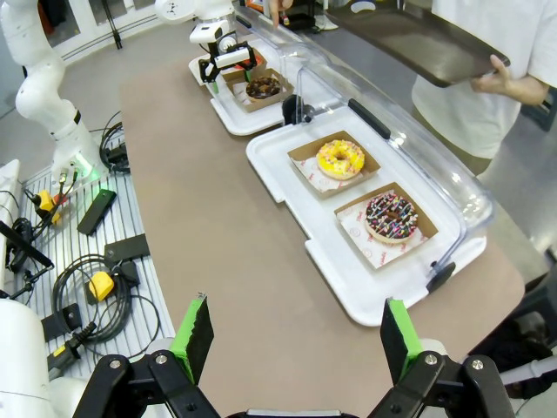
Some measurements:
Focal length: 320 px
Depth to the spot at pixel (170, 207), please. (in m) Just the number. 0.618
closer to camera: the spot at pixel (272, 24) or the spot at pixel (240, 327)? spot at pixel (240, 327)
How far do you reckon the spot at pixel (135, 319) is from the spot at pixel (240, 327) in m? Just the number. 0.315
the spot at pixel (252, 151) or the spot at pixel (58, 168) nearer to camera spot at pixel (252, 151)
